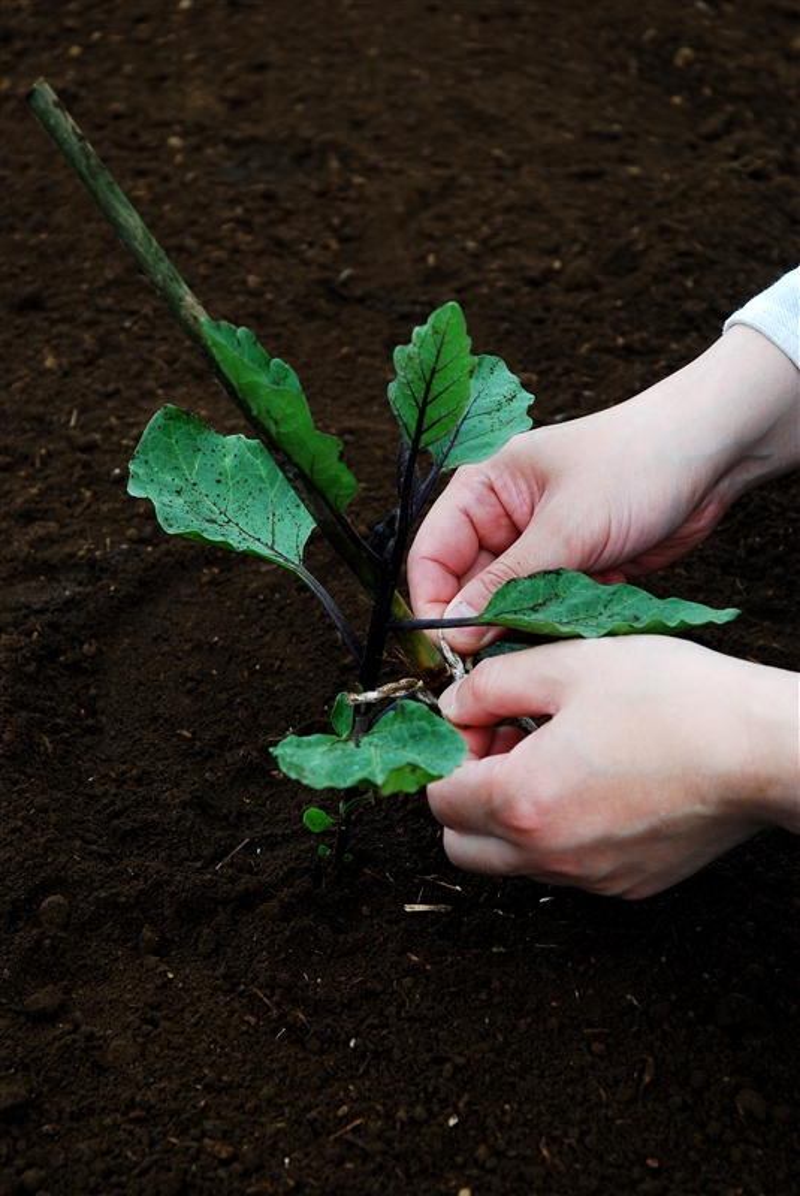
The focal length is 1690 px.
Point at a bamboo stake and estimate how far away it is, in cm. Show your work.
Location: (195, 335)
Endpoints: (33, 84), (437, 676)
Size in pixels = √((437 − 33)² + (676 − 84)²) = 717 px
True size ≈ 28.6 cm
Depth = focal length × true size / size in pixels = 1690 × 28.6 / 717 = 67.4 cm
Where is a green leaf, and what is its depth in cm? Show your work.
Location: (591, 609)
Endpoints: (489, 603), (734, 618)
Size in pixels = √((734 − 489)² + (618 − 603)²) = 245 px
True size ≈ 11.0 cm
Depth = focal length × true size / size in pixels = 1690 × 11.0 / 245 = 75.9 cm
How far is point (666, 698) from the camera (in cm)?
74.5
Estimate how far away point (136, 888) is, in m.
0.867
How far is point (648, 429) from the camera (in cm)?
87.6
